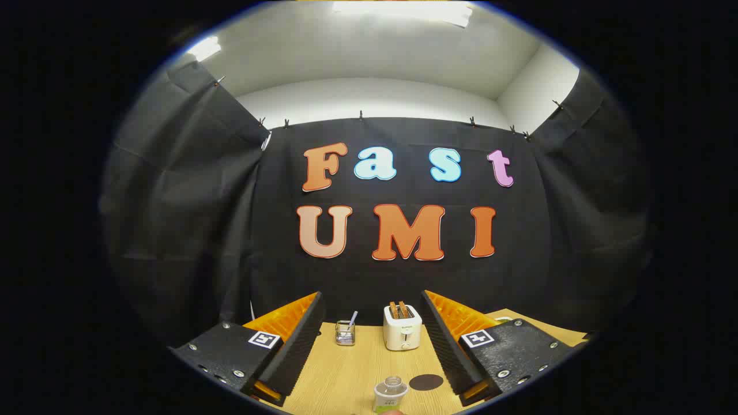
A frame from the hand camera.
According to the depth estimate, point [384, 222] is 88 centimeters from the camera.
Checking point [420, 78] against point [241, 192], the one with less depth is point [241, 192].
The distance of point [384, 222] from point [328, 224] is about 27 centimeters.
